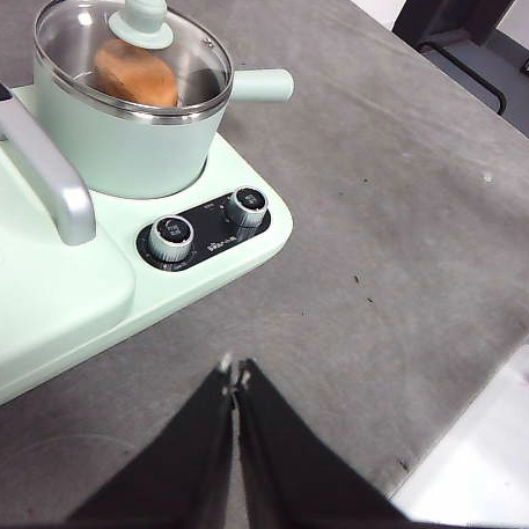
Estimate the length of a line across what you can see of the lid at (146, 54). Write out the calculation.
Real size ≈ 15.1 cm
Endpoints: (40, 60), (226, 50)
Apparent size = √((226 - 40)² + (60 - 50)²) = 186 px
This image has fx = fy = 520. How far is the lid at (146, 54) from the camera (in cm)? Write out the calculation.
Depth = focal length · real size / apparent size = 520 · 15.1 / 186 = 42.2 cm
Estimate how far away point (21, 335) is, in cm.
30.8
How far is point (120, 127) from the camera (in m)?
0.38
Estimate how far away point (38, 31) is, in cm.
38.7
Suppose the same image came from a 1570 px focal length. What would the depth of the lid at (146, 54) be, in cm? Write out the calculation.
Depth = focal length · real size / apparent size = 1570 · 15.1 / 186 = 127.5 cm
